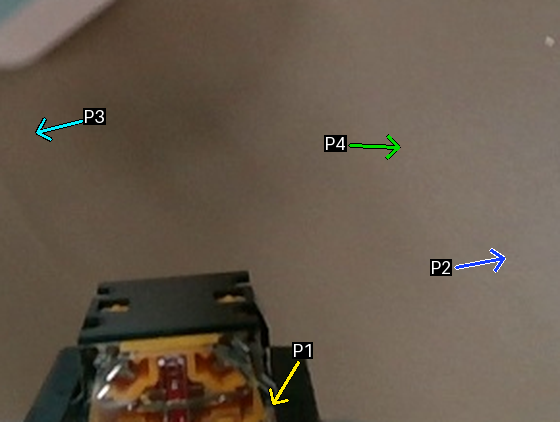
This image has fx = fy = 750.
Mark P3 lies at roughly 518 mm from the camera.
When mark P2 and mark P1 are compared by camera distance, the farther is mark P2.
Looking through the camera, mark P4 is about 473 mm away.
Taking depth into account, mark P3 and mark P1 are 424 mm apart.
